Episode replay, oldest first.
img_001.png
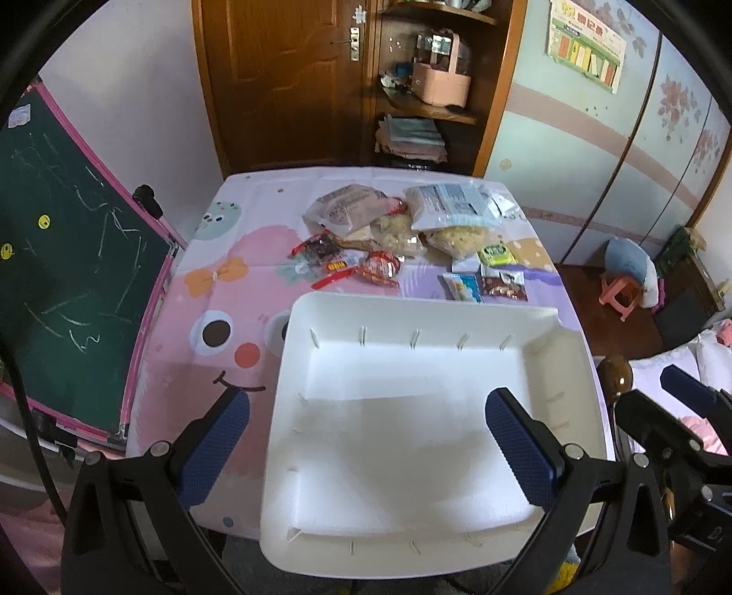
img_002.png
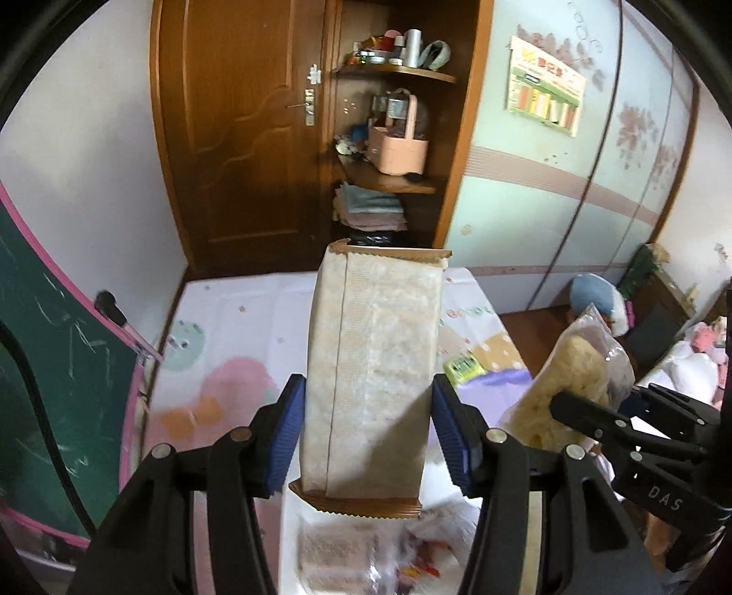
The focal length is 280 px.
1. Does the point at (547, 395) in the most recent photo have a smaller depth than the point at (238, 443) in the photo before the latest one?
Yes.
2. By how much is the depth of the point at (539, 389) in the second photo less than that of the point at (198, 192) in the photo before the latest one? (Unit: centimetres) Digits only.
104.9
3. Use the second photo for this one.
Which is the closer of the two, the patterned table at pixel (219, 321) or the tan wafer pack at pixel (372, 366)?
tan wafer pack
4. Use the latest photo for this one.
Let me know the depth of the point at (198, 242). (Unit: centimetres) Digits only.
145.0
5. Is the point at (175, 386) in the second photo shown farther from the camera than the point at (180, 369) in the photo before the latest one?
Yes.
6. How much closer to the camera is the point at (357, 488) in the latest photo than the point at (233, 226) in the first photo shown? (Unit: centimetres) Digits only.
34.3
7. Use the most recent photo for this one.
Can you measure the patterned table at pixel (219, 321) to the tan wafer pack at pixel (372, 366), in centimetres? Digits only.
46.1
